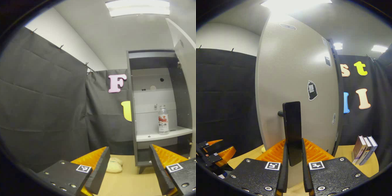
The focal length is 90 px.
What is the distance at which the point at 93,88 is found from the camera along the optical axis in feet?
4.58

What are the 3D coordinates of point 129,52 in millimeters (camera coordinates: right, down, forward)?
(201, -378, 576)

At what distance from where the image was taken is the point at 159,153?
8.6 cm

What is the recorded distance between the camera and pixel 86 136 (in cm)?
113.8

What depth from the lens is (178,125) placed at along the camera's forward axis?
0.51 m

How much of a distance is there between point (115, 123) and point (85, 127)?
1.352 ft

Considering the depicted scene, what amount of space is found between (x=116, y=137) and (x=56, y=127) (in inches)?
29.08

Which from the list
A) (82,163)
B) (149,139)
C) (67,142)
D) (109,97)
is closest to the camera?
(82,163)

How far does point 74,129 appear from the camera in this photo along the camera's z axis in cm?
104.0

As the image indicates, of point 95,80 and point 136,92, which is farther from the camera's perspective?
point 95,80

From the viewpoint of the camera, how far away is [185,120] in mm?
403

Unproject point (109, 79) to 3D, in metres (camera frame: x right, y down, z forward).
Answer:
(0.173, -0.331, 1.428)

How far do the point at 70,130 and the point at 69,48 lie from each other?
163.2 centimetres

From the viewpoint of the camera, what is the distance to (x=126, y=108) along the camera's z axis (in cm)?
120.3

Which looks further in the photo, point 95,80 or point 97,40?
point 97,40

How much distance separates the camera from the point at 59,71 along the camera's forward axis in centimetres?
102.4

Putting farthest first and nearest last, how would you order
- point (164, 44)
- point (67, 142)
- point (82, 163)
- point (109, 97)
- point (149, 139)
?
point (164, 44), point (109, 97), point (67, 142), point (149, 139), point (82, 163)

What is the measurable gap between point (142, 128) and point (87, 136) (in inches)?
30.54

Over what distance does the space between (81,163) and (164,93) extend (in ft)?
2.69

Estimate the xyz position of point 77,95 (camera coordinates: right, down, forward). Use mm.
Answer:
(-287, -40, 1262)

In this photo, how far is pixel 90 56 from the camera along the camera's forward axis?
7.774 feet

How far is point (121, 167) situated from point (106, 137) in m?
0.62

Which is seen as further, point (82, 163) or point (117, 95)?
point (117, 95)
